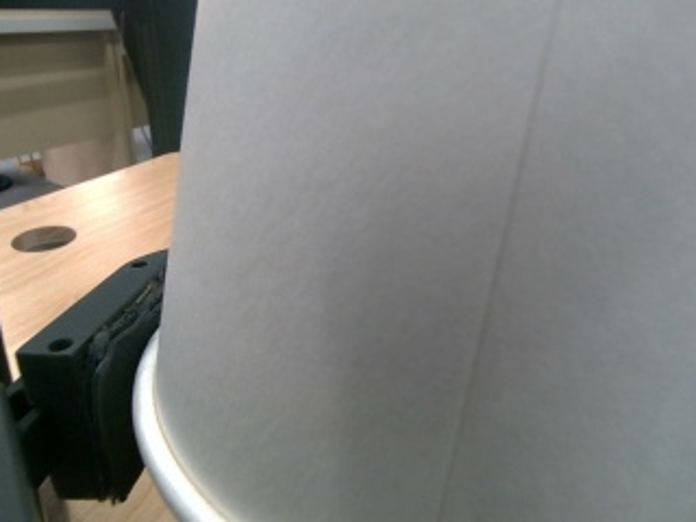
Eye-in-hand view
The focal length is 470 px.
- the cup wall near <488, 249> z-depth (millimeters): 51
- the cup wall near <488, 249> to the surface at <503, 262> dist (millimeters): 2
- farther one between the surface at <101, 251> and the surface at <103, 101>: surface at <103, 101>
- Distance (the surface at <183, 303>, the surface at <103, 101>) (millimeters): 1818
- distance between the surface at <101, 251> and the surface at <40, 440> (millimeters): 370
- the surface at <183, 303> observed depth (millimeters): 69
